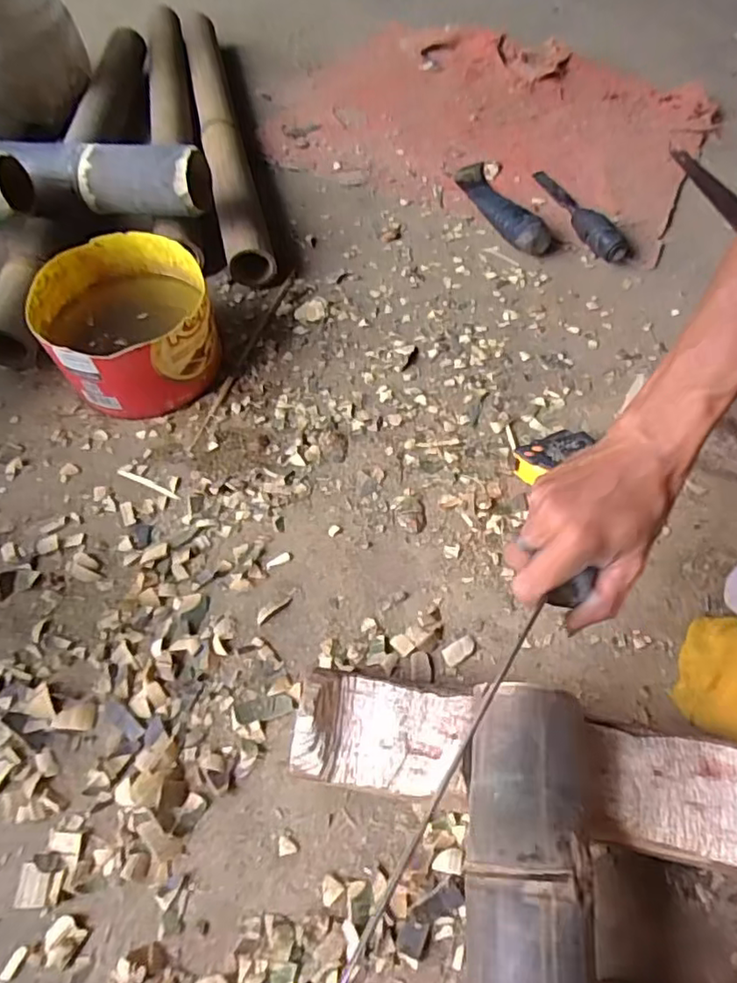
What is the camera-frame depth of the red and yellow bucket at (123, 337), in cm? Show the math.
Opposite edges: (27, 326), (217, 326)
Real size across the line of sight ≈ 18.4 cm
Size in the image = 217 − 27 = 190 px
Focal length ≈ 610 px
Depth = focal length × real size ÷ size in the image = 610 × 18.4 ÷ 190 = 59.1 cm
